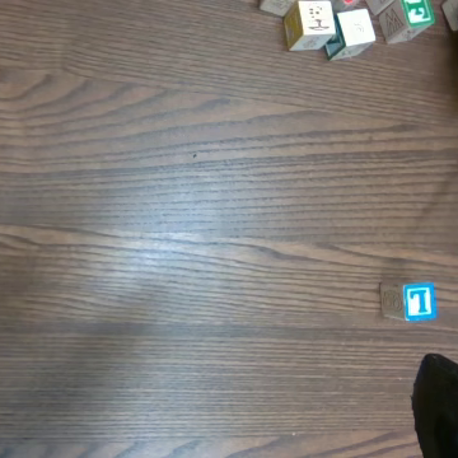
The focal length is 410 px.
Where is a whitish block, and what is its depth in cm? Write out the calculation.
Location: (309, 19)
Opposite edges: (285, 26), (335, 26)
Size in the image = 335 − 285 = 50 px
Real size ≈ 4.2 cm
Depth = focal length × real size / size in the image = 410 × 4.2 / 50 = 34.4 cm
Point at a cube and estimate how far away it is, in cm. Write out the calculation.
Location: (355, 37)
Opposite edges: (331, 38), (372, 28)
Size in the image = √((372 − 331)² + (38 − 28)²) = 42 px
Real size ≈ 3.5 cm
Depth = focal length × real size / size in the image = 410 × 3.5 / 42 = 34.2 cm
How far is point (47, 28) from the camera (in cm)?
32.6
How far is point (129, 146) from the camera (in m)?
0.333
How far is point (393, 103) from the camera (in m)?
0.390
